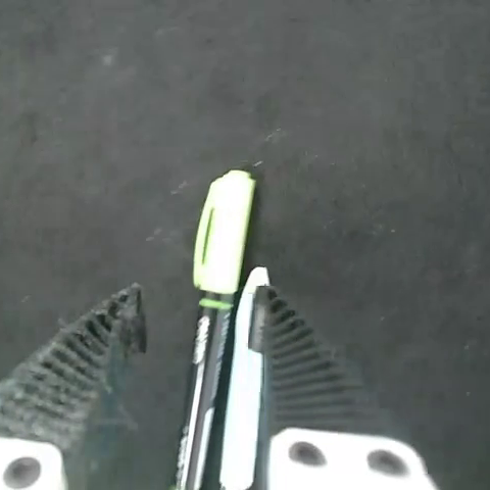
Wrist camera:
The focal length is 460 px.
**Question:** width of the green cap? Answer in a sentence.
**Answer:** The physical width of the green cap comes out to 1.7 cm.

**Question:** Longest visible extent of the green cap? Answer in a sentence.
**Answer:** End to end, the green cap spans about 4.4 cm.

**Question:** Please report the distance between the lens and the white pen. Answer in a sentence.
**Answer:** The white pen is at a depth of 16.5 cm.

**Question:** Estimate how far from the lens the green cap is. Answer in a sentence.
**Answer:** The z-distance from the camera to the green cap is 16.3 cm.

